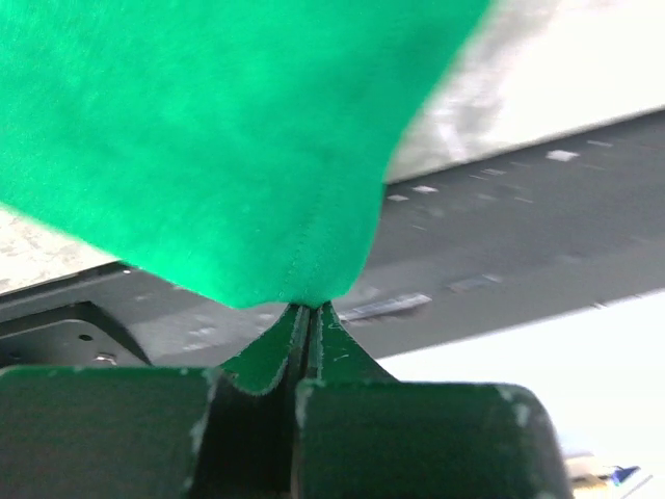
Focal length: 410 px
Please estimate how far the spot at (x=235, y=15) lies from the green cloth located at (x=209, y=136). 39 mm
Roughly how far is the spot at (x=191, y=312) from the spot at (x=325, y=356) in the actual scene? 137 mm
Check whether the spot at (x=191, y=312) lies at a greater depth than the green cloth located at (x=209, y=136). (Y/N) Y
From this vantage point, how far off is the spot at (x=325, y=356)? 86 mm
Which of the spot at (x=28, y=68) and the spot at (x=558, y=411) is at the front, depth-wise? the spot at (x=28, y=68)
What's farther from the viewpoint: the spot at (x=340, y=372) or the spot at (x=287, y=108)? the spot at (x=287, y=108)
